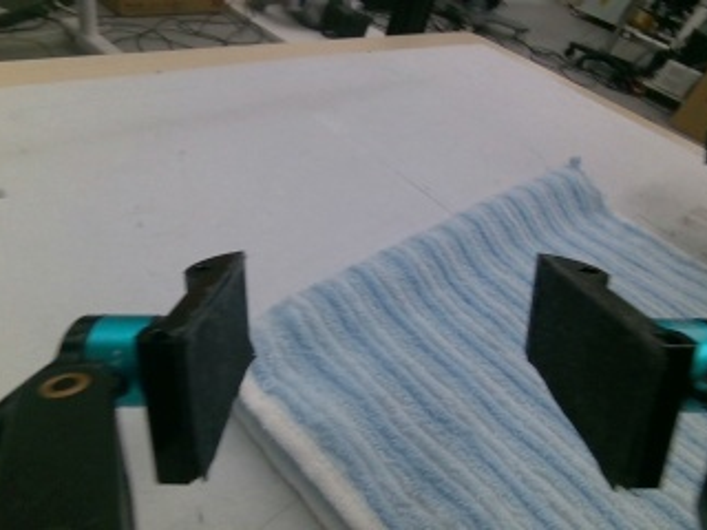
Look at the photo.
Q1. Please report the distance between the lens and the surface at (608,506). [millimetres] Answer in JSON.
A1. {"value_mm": 155}

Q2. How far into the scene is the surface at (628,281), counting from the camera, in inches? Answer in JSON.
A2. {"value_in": 10.2}

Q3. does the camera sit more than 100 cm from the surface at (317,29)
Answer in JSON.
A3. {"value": true}

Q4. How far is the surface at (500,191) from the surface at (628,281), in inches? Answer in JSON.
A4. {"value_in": 3.8}

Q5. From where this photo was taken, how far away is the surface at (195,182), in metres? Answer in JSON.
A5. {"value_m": 0.234}

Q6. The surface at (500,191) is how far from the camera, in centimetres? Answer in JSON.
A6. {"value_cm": 31.6}

